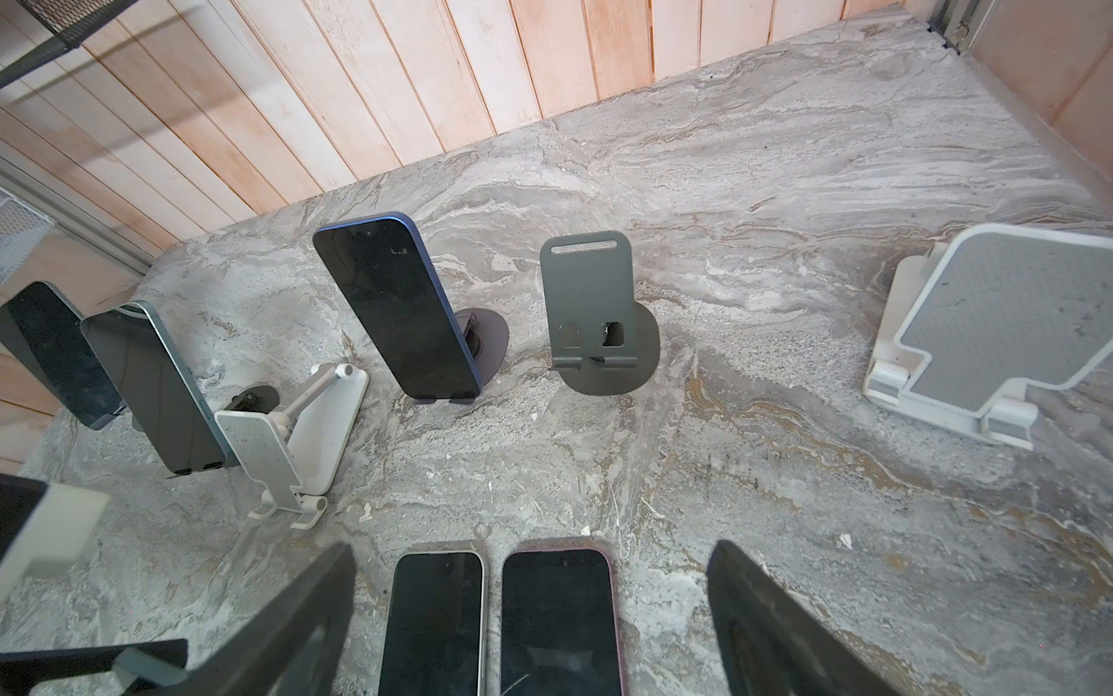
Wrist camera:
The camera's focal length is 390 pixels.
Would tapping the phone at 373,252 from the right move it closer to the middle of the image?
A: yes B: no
B

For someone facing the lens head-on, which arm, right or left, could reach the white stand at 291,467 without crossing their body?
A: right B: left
A

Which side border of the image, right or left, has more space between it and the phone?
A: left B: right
B

